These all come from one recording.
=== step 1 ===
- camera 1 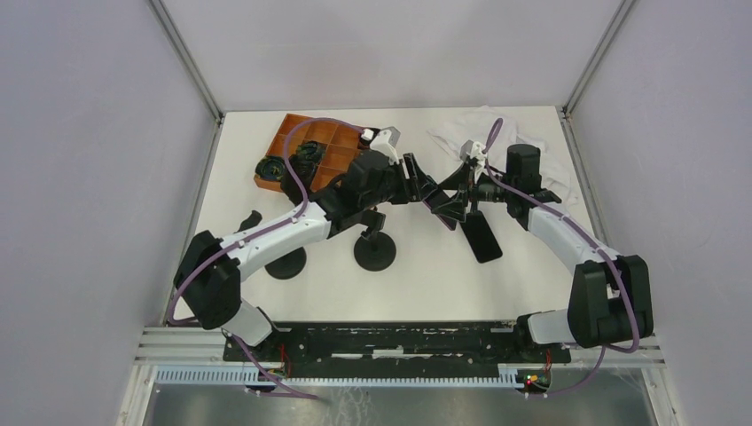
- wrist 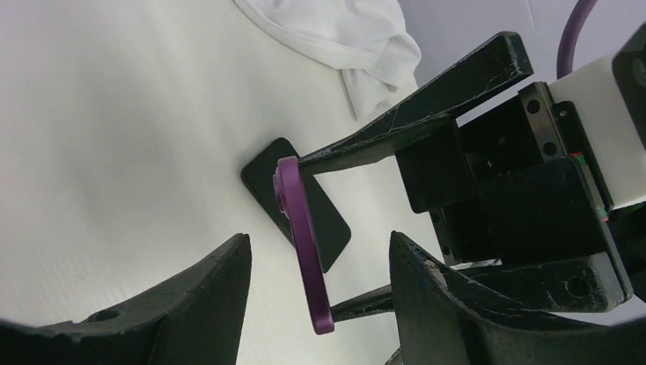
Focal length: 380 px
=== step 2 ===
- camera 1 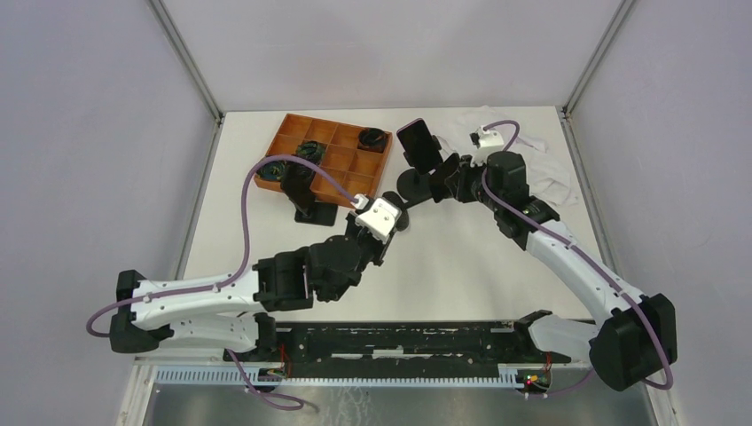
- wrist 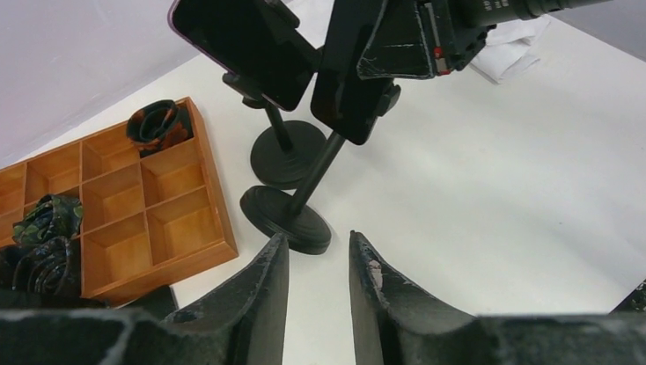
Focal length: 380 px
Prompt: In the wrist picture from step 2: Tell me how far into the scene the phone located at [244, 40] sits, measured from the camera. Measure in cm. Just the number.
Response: 33.6

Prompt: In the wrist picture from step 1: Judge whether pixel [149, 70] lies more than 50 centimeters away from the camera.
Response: No

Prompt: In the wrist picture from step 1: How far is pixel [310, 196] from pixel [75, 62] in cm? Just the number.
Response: 24.3

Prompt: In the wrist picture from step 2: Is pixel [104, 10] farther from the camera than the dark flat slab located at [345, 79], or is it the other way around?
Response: pixel [104, 10]

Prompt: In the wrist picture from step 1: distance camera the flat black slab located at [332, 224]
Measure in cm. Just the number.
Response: 43.2

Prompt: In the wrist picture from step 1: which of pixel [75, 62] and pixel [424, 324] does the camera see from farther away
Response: pixel [75, 62]

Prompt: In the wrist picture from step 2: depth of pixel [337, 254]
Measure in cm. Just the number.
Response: 45.6

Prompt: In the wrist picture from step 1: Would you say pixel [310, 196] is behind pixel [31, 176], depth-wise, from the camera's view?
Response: Yes

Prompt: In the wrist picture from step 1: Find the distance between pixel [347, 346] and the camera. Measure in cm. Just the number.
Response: 42.4

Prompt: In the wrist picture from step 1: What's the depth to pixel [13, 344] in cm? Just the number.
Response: 3.9

